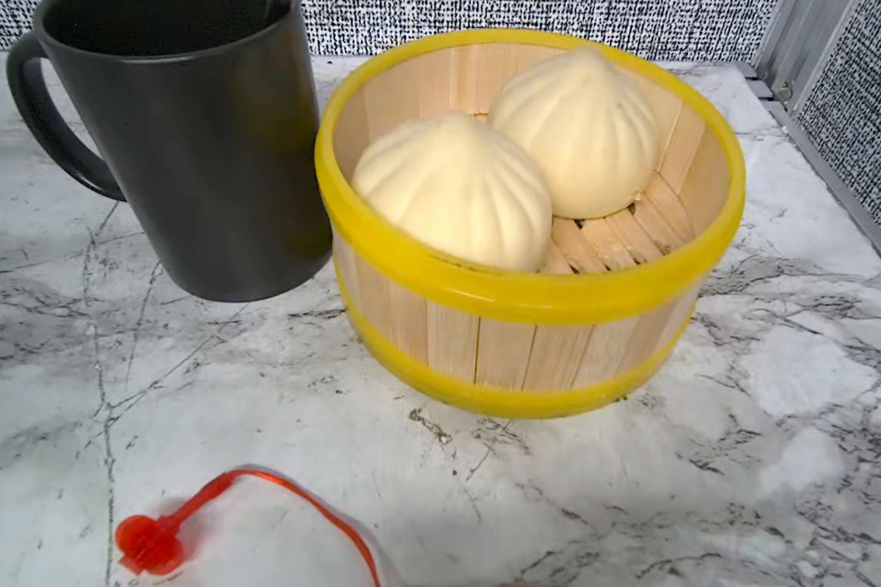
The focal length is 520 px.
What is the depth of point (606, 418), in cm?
20.1
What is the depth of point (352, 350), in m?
0.215
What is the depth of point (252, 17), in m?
0.206
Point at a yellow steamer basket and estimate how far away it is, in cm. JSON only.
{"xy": [518, 345], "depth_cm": 16.7}
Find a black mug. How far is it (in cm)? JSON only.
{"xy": [187, 80], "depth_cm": 15.8}
